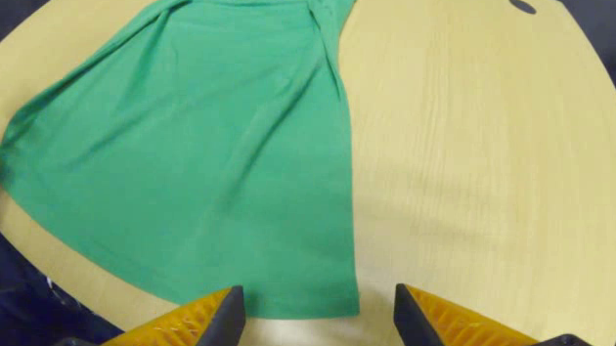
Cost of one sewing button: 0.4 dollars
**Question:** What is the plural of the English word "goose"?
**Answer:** The plural of "goose" is "geese".

**Question:** is the spot at pixel (537, 31) more distant from the lens than the spot at pixel (197, 163)
Return a boolean.
**Answer:** true

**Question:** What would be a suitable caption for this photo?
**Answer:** A gripper hovers over green fabric laid out on a table.

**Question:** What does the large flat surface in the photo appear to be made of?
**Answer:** It appears to be made of light-coloured wood or a wood-look laminate.

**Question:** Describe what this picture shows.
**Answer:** A green piece of fabric, possibly a garment, lies spread out on a pale wood-grain table, with two orange and black gripper fingers at the bottom edge.

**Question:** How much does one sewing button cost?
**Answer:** One sewing button costs 0.4 dollars.

